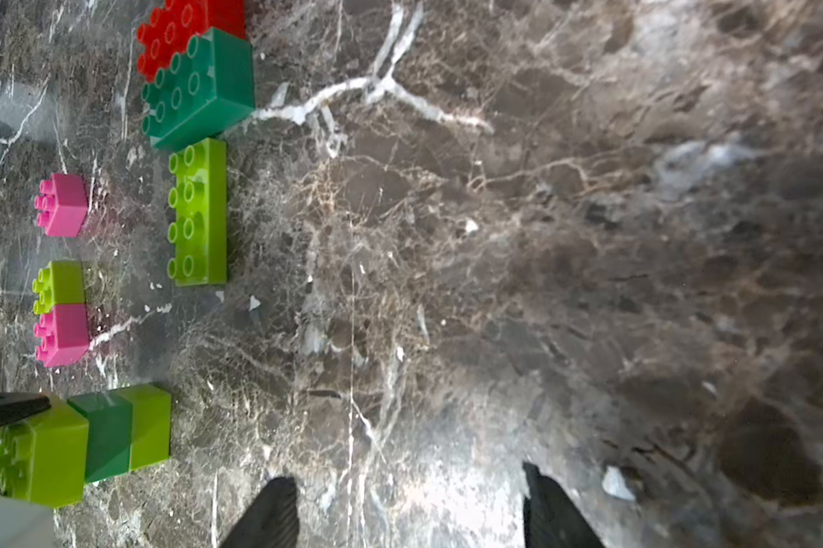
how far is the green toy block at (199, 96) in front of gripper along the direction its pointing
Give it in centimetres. about 14.2 centimetres
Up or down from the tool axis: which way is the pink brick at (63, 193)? down
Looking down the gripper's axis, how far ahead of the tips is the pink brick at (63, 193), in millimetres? about 246 millimetres
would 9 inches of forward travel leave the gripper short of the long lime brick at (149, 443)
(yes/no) no
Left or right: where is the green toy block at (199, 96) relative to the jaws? left
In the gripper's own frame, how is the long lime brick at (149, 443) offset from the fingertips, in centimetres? left: 13.0 centimetres, down: 10.4 centimetres, forward: 9.8 centimetres
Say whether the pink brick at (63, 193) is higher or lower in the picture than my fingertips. higher
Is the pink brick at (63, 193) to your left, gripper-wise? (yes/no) yes
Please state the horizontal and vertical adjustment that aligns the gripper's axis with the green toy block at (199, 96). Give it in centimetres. left: 9.3 centimetres, up: 4.7 centimetres
